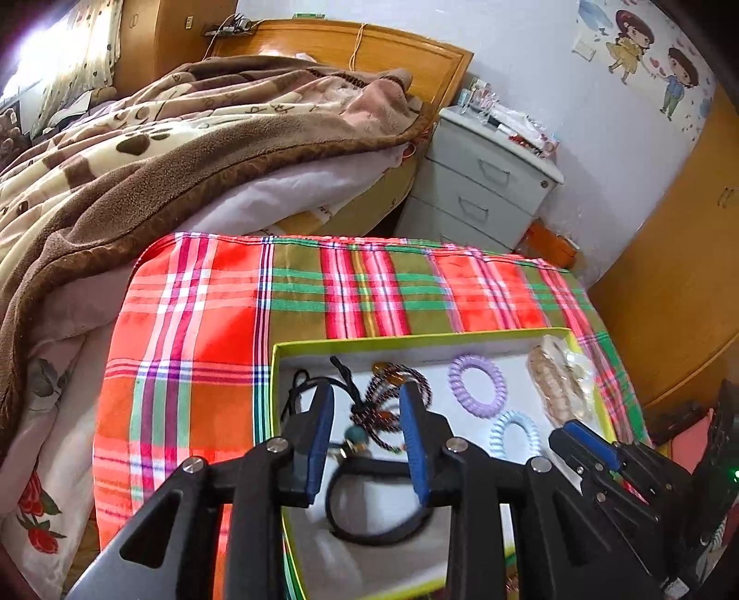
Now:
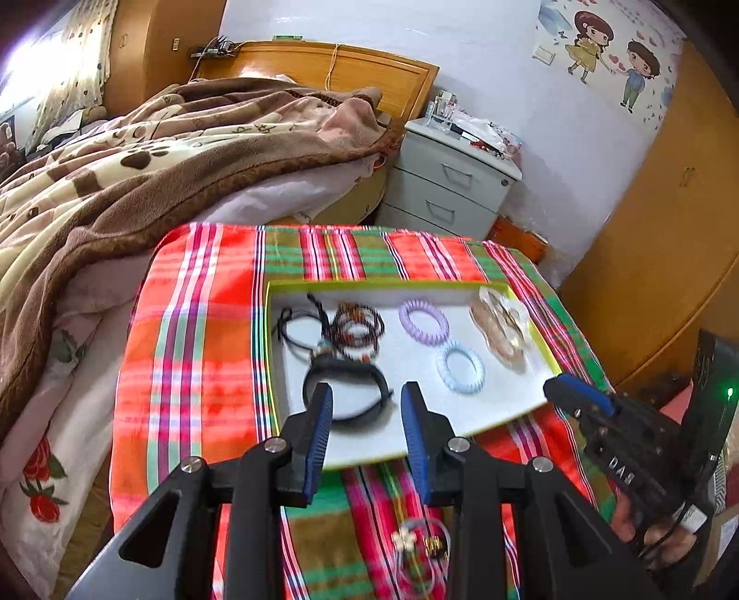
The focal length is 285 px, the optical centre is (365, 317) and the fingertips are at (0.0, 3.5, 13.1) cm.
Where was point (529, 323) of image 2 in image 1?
[593, 384]
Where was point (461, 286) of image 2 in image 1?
[522, 334]
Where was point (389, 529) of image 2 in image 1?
out of view
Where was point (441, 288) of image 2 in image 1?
[500, 338]
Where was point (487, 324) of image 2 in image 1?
[549, 385]
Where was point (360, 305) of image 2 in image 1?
[401, 368]
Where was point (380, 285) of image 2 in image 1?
[429, 338]
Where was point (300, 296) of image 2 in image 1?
[321, 358]
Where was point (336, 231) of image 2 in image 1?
[368, 247]
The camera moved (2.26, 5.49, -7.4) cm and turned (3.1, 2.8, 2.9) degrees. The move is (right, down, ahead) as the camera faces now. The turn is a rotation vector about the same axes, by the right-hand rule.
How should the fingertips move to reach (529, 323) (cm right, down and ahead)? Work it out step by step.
In image 1: (593, 384)
Lens distortion: too large to triangulate
Depth by eye ≈ 27.0 cm
Right of the camera ≈ 17.7 cm
Down from the camera ≈ 0.6 cm
From the fingertips = (right, down, depth) − fingertips = (17.7, 0.6, 27.0) − (0.0, 3.5, 13.1) = (17.7, -2.9, 13.9) cm
Is that point where the fingertips would close? no
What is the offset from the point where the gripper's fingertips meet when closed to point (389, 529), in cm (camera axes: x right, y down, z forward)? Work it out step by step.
In image 1: out of view, so can't triangulate
Depth by eye ≈ 15.3 cm
Right of the camera ≈ 1.6 cm
Down from the camera ≈ 14.4 cm
From the fingertips = (right, down, depth) − fingertips = (1.6, 14.4, 15.3) − (0.0, 3.5, 13.1) = (1.6, 10.9, 2.2) cm
Is that point where the fingertips would close? no
